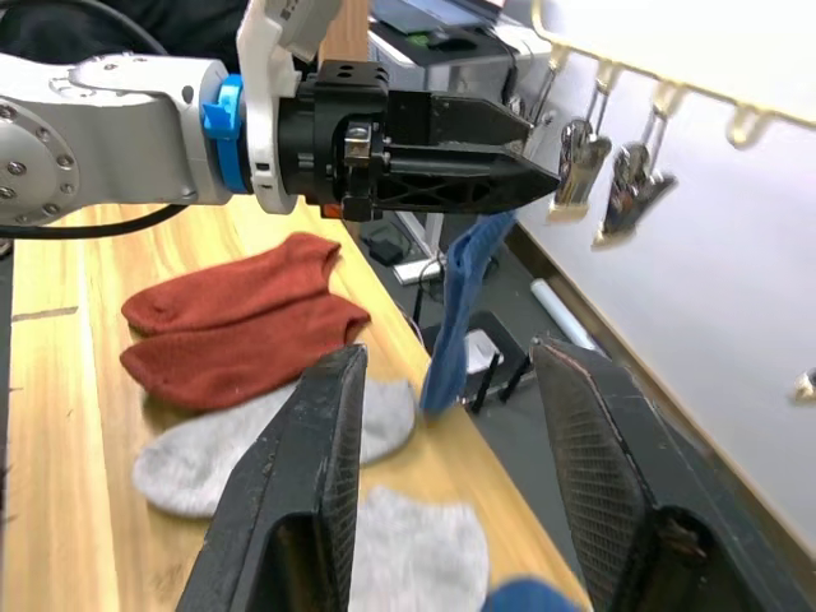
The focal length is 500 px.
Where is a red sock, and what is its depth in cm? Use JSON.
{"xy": [225, 293], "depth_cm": 43.6}
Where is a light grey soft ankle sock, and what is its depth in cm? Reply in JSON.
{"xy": [182, 471], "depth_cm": 31.6}
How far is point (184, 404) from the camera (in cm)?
34.6
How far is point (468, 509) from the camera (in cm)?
31.9
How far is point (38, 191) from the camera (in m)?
0.207
